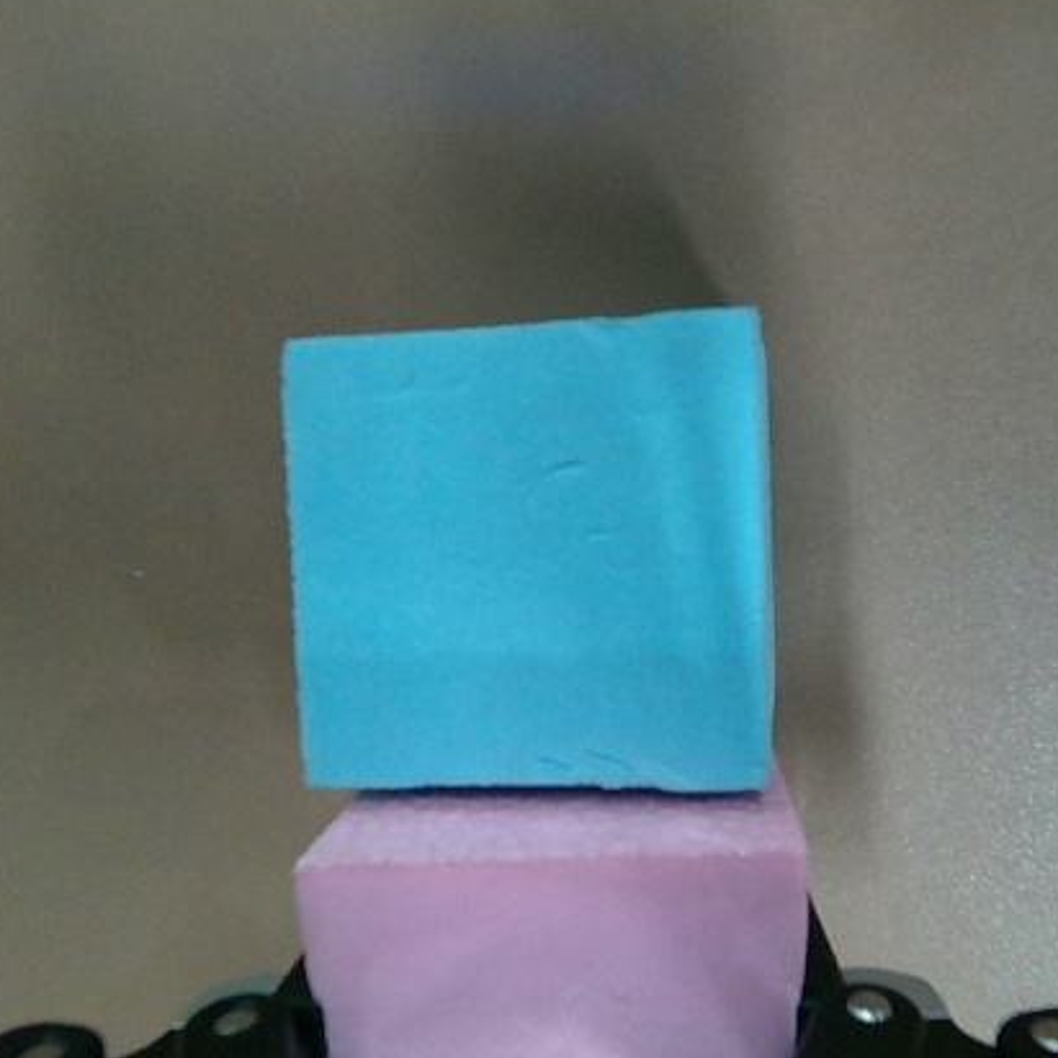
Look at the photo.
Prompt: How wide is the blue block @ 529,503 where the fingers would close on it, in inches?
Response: Approximately 2.3 in.

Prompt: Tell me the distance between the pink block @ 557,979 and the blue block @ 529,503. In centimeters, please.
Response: The distance is about 5.5 cm.

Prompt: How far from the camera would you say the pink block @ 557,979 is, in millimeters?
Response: 110 mm or so.

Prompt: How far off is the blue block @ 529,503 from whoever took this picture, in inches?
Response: Roughly 4.8 in.

